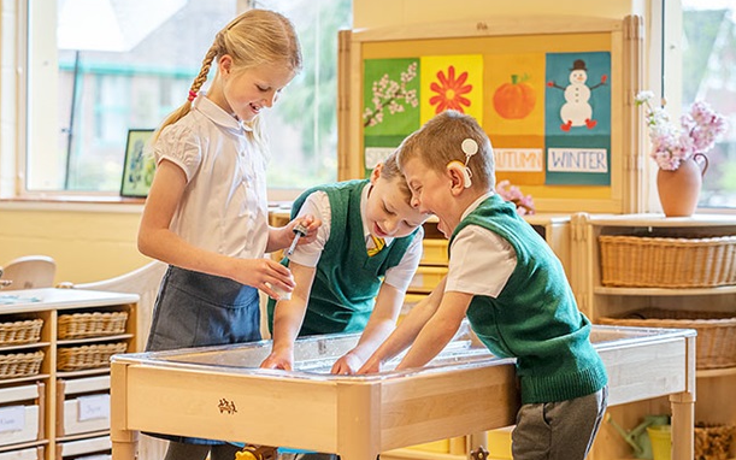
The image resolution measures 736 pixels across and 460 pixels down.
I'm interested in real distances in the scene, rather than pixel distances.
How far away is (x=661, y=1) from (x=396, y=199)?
91.8 inches

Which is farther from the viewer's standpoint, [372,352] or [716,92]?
[716,92]

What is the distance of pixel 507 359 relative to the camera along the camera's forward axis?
2.09 metres

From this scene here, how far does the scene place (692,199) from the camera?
392 centimetres

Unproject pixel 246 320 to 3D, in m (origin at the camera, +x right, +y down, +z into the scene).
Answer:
(-0.23, 0.17, 2.33)

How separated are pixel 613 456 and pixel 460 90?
4.49ft

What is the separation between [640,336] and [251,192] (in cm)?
85

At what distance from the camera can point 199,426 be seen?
1.94 m

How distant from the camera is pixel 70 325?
11.5 ft

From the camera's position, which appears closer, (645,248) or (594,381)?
(594,381)

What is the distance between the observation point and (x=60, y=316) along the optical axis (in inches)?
138

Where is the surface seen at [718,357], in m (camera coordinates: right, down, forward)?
(1.11, 0.40, 3.86)

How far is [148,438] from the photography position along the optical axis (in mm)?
3987

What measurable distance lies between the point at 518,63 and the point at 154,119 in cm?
183

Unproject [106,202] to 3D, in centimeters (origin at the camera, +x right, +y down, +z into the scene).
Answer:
(-109, -11, 508)

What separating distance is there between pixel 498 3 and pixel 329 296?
6.93ft

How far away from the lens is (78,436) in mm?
3557

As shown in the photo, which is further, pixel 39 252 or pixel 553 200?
pixel 39 252

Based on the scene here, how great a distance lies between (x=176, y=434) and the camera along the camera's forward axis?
1.97 m

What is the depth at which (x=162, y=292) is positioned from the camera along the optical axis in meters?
2.31

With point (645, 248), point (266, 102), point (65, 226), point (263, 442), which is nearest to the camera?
point (263, 442)

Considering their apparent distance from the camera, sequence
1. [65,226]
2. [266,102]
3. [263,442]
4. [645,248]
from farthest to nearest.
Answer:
1. [65,226]
2. [645,248]
3. [266,102]
4. [263,442]

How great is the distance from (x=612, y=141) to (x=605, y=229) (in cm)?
32
